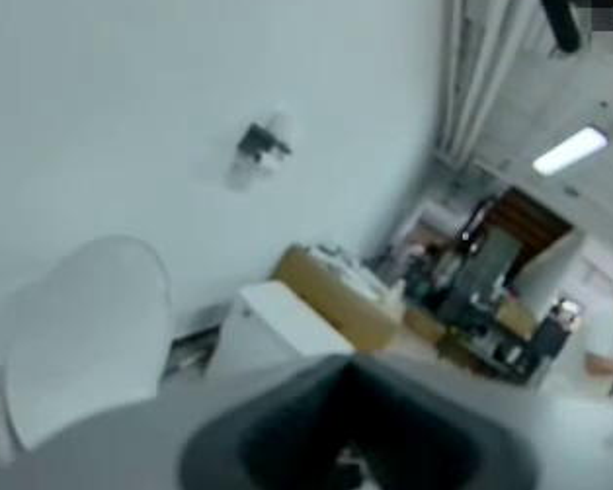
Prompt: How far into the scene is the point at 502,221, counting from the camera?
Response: It's roughly 392.6 cm from the lens.

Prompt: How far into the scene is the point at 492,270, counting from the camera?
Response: It's roughly 351.0 cm from the lens.

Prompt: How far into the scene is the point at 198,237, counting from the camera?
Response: It's roughly 102.7 cm from the lens.

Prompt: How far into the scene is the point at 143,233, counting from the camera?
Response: It's roughly 81.3 cm from the lens.

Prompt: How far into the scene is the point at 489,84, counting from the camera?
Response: It's roughly 183.5 cm from the lens.

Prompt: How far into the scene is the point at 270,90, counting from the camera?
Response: It's roughly 84.1 cm from the lens.

